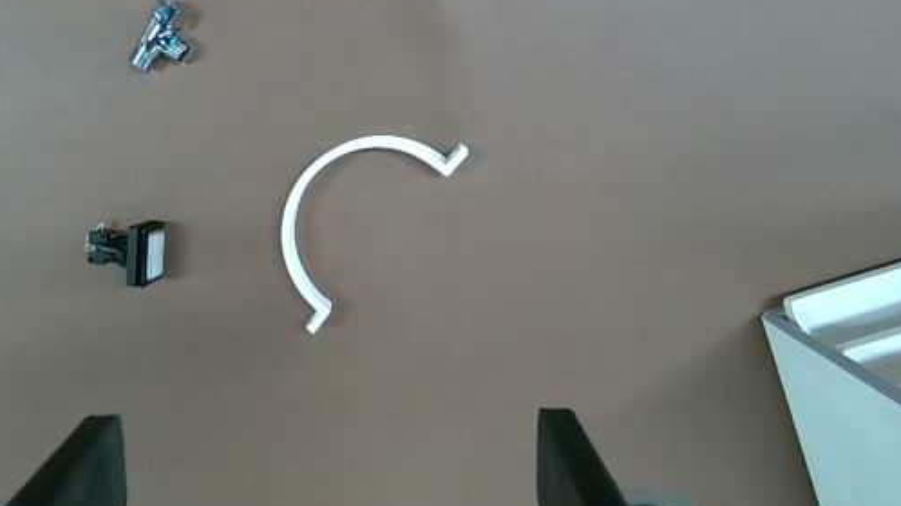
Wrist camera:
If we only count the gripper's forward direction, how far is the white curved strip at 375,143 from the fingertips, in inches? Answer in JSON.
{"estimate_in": 16.5}
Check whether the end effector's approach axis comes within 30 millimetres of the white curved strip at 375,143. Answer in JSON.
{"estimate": false}
